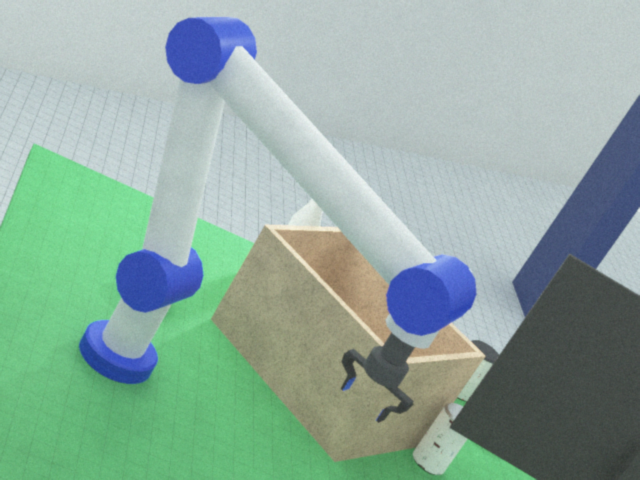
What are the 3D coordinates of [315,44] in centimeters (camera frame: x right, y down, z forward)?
(-1.9, -81.4, 543.5)

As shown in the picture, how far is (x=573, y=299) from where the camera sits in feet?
7.027

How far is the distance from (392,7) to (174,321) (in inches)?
135.20

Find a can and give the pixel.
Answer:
(440,442)

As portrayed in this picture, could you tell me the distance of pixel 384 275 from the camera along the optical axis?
1.871m

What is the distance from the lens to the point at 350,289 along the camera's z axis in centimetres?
252.5

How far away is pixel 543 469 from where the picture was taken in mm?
2255

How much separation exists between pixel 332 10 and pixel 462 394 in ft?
9.861

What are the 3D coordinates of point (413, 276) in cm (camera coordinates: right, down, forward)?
(13.1, 5.1, 182.4)

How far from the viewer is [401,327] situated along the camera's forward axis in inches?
72.65

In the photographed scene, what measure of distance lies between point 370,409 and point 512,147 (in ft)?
15.035

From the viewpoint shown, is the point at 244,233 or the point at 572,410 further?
the point at 244,233

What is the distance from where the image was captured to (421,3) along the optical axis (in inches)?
221.19

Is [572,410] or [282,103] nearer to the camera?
[282,103]

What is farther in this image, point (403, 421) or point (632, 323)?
point (403, 421)

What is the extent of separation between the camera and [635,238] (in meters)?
6.900

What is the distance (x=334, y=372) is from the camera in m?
2.228

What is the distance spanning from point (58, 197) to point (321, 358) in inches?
25.37
